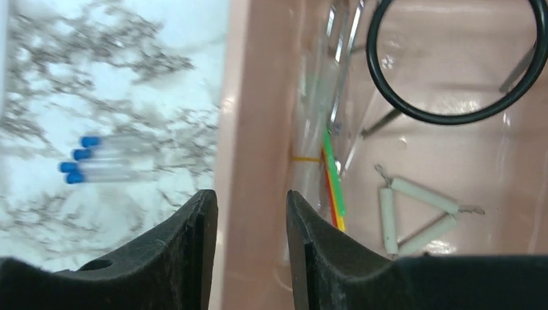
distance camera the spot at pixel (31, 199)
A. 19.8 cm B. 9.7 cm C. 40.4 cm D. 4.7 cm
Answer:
C. 40.4 cm
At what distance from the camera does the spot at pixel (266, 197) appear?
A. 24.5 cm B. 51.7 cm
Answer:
A. 24.5 cm
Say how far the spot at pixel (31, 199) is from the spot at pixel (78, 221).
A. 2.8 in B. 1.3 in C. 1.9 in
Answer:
A. 2.8 in
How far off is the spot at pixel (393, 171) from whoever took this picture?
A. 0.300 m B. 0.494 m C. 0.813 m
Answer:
A. 0.300 m
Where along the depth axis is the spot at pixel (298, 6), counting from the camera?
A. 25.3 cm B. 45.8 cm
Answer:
A. 25.3 cm
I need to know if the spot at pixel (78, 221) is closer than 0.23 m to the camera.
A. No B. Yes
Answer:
A. No
